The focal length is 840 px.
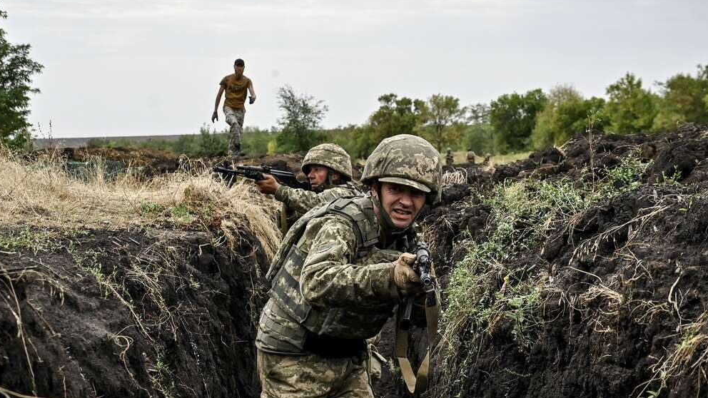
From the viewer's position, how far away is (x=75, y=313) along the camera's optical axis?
474 cm

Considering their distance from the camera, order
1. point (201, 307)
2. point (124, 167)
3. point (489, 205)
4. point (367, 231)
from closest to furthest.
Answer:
point (367, 231) < point (201, 307) < point (489, 205) < point (124, 167)

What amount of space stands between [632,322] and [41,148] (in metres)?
11.8

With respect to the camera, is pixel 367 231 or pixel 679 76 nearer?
pixel 367 231

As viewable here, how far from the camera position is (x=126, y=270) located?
596 centimetres

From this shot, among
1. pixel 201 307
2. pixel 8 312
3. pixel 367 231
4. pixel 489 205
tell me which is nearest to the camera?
pixel 8 312

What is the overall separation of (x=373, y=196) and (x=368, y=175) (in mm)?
134

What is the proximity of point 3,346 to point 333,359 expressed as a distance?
6.60 feet

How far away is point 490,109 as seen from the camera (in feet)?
152

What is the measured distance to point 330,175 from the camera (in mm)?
8796

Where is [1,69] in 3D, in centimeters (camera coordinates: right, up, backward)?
(-933, 343, -2214)

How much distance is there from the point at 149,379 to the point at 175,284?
5.47 feet

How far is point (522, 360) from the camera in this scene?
206 inches

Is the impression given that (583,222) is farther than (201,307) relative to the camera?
No

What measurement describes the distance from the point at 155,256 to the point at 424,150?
114 inches

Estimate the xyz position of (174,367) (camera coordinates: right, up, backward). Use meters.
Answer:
(-1.25, -1.17, -5.80)

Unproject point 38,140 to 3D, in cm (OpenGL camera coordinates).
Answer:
(-579, 107, -1531)

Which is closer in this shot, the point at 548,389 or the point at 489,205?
the point at 548,389

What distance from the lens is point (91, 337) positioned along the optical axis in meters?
4.55

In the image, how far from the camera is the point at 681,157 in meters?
6.44

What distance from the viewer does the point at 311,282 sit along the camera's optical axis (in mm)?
4118

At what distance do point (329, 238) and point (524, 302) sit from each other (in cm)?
164

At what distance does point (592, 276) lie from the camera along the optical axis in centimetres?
487
